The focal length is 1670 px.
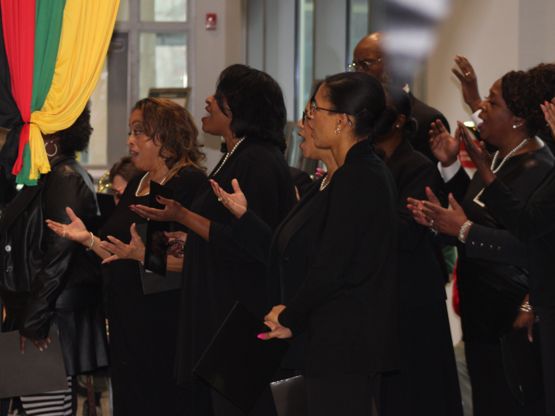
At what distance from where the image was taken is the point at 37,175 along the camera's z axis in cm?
614

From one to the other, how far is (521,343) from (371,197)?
4.63ft

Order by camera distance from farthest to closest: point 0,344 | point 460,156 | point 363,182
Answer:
point 460,156 > point 0,344 > point 363,182

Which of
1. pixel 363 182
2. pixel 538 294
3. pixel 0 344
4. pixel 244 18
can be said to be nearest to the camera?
pixel 363 182

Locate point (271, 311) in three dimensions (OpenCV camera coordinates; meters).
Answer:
(-0.02, 0.31, 5.08)

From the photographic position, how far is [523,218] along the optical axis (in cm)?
553

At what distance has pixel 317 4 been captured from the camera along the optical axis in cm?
1589

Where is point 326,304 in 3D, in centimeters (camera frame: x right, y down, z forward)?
(14, 27, 470)

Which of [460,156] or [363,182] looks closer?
[363,182]

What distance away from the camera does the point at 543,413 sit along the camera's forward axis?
257 inches

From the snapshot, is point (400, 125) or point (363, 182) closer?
point (363, 182)

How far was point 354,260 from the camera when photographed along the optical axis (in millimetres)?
4669

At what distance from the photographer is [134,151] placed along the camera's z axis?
252 inches

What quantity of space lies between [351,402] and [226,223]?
4.13 ft

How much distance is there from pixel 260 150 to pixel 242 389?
961 mm

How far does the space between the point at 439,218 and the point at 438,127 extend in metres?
1.06

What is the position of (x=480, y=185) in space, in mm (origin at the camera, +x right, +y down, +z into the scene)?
(777, -88, 6424)

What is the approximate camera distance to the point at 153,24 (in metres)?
18.9

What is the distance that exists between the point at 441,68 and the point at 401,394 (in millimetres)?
7453

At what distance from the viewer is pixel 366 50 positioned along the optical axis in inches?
299

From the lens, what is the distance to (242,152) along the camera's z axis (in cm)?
578

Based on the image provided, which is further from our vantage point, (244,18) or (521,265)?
(244,18)

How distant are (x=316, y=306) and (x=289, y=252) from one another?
351 mm
